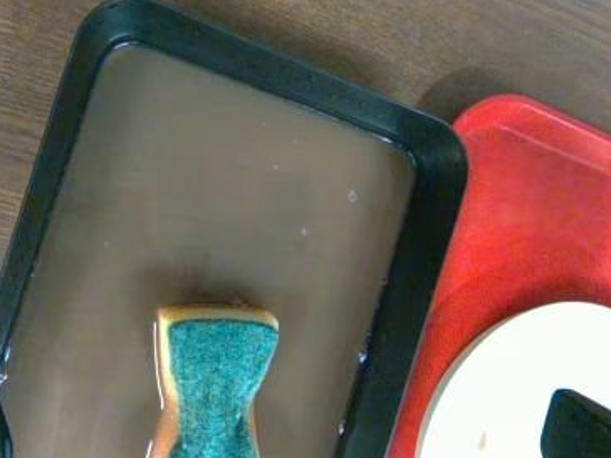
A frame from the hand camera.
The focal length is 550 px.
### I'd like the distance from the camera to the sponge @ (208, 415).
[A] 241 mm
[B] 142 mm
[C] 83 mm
[A] 241 mm

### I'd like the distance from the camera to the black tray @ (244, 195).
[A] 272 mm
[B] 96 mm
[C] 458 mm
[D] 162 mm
[A] 272 mm

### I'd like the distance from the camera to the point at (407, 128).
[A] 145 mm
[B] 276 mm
[B] 276 mm

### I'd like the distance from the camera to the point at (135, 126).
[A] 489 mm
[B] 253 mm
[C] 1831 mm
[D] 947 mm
[B] 253 mm

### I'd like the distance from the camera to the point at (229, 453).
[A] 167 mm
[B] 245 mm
[B] 245 mm

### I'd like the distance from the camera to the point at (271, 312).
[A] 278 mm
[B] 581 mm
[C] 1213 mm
[A] 278 mm

